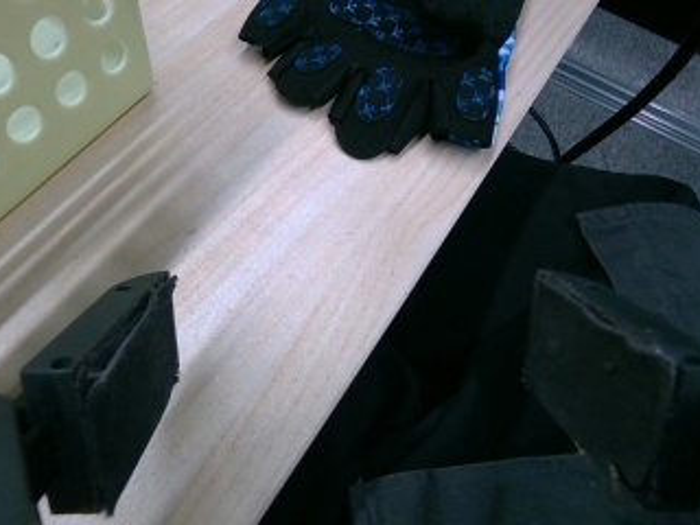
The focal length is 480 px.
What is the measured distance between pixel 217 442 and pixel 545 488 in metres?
0.141

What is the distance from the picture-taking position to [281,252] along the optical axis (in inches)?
5.06

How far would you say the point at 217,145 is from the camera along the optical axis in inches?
5.55

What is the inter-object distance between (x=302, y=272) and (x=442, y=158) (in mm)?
61

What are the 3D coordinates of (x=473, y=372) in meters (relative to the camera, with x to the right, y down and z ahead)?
(0.058, 0.053, 0.231)

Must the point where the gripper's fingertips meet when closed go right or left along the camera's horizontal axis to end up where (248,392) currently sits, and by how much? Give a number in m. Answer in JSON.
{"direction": "left", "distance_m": 0.026}

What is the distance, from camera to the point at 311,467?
0.623 feet

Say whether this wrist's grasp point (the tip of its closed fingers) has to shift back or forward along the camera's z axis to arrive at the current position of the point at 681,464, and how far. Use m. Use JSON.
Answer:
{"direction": "back", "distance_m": 0.047}

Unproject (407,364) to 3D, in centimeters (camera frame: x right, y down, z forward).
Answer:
(2.8, 5.0, 23.6)

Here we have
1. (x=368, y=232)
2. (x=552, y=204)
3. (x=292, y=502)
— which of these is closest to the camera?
(x=368, y=232)

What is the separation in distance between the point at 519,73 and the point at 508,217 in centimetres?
10.6

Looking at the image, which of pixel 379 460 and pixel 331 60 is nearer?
pixel 331 60

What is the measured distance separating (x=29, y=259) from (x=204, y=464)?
0.228 ft

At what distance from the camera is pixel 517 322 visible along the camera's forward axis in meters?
0.245

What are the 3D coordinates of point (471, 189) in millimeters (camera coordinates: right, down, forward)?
(37, -23, 149)

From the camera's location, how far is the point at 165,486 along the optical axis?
9.8cm

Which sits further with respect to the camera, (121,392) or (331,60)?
(331,60)

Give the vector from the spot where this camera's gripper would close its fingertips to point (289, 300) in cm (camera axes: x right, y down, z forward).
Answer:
(-1.8, 0.4, 1.0)

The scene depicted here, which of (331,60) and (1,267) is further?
(331,60)

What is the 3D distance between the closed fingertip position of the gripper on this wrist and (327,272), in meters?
0.018

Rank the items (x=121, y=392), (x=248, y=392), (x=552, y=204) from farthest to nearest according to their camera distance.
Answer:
(x=552, y=204)
(x=248, y=392)
(x=121, y=392)

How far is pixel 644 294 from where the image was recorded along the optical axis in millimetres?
234

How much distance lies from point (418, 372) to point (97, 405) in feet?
0.631

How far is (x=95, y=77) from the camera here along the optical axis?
0.120 m

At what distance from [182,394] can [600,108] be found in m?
1.318

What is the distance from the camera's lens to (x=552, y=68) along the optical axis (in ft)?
0.594

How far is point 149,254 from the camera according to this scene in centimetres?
12.1
